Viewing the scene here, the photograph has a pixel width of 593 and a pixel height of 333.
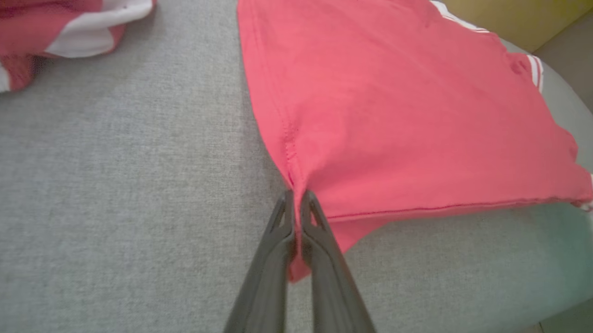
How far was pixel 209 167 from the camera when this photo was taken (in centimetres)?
13.9

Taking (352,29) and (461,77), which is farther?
(461,77)

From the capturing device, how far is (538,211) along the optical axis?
0.227 m

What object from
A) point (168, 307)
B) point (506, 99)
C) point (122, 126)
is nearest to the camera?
point (168, 307)

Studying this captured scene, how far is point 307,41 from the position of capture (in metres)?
0.197

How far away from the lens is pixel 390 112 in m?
0.187

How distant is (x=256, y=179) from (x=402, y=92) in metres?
0.153

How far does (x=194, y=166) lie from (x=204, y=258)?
0.054 m

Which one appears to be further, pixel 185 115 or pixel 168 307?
pixel 185 115

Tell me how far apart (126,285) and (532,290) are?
1.082 feet

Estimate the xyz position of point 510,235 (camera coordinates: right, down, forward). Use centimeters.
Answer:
(20.2, 6.5, 20.4)

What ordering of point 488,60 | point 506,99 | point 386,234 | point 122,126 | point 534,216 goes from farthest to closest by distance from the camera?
point 488,60 → point 506,99 → point 534,216 → point 386,234 → point 122,126

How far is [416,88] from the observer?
216 mm

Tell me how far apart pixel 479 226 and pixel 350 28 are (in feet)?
0.712

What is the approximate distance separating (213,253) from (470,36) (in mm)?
431

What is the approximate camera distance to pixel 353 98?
0.579 feet

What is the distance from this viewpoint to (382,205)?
0.458 feet

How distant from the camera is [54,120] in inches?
4.86

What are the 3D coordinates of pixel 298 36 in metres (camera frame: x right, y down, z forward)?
(0.001, -0.110, 0.196)

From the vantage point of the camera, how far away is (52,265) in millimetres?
101

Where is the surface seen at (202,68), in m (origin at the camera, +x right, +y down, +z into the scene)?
(-0.067, -0.070, 0.165)

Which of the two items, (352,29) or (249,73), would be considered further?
(352,29)

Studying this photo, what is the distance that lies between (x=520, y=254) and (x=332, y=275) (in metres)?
0.252
